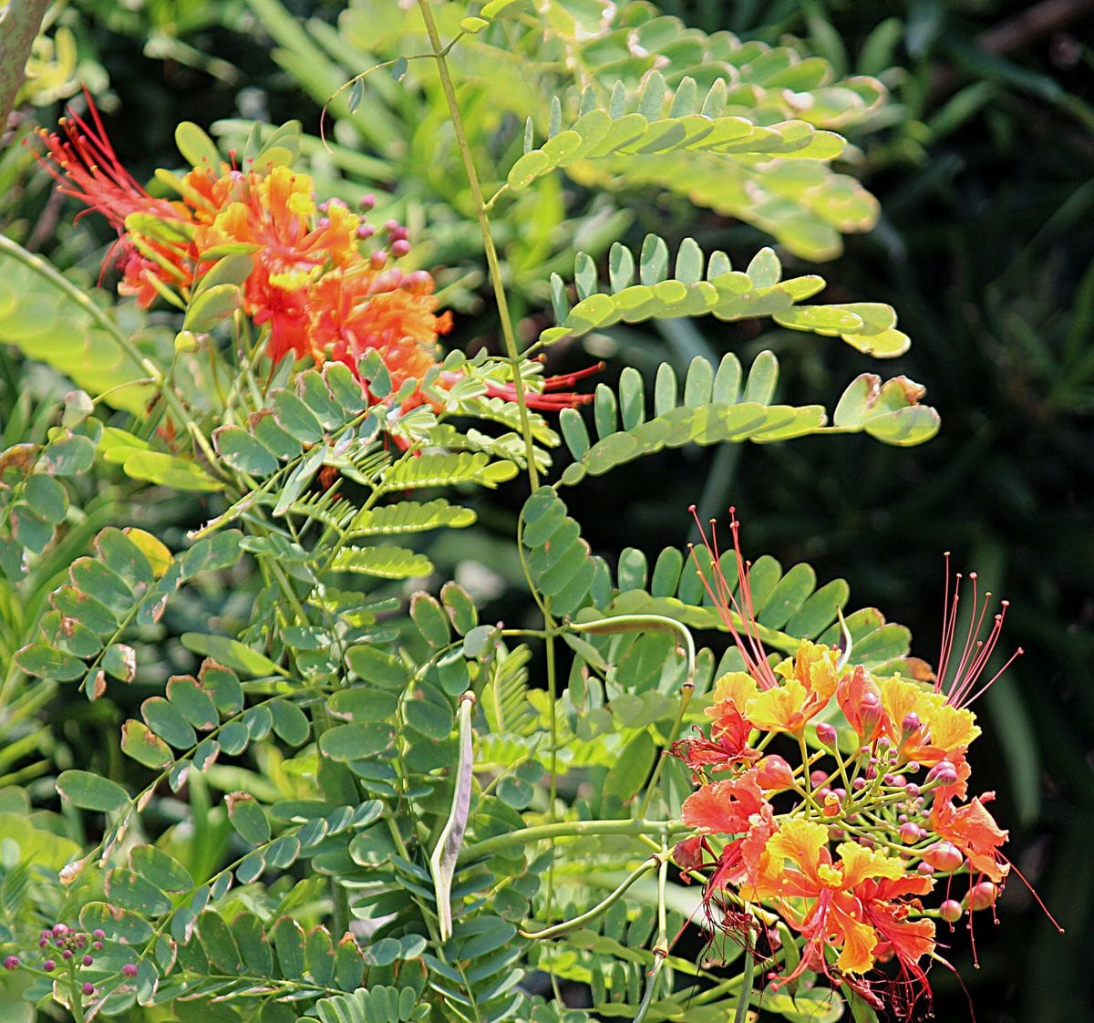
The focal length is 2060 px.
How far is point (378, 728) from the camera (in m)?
0.550
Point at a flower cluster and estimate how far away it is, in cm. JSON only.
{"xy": [284, 245], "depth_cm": 58.5}
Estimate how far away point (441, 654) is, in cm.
56.0
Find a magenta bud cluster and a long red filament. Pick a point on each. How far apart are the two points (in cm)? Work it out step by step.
Magenta bud cluster: at (69, 952), depth: about 52.2 cm
Long red filament: at (734, 601), depth: about 54.8 cm
Gap across the image: about 19.2 cm
Depth gap = 54.8 - 52.2 = 2.6 cm
Total distance = sqrt(gap across the image^2 + depth gap^2) = sqrt(19.2^2 + 2.6^2) = 19.4 cm
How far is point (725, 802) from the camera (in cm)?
50.1
